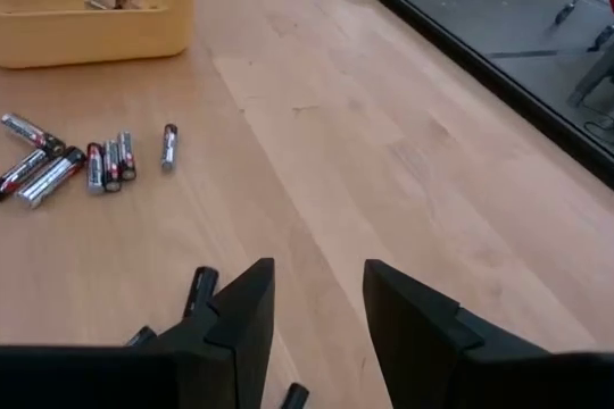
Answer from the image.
tip-to-dark batteries at (199, 283) offset - left 0.058 m / down 0.054 m / forward 0.080 m
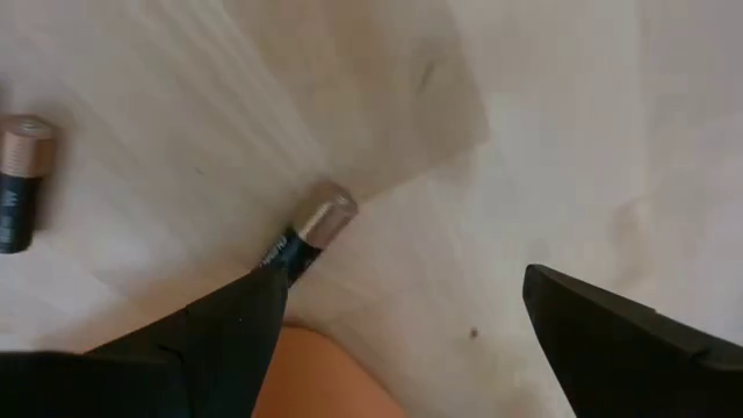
tip-to-dark battery at (310, 230) offset - left 0.030 m / up 0.009 m / forward 0.012 m
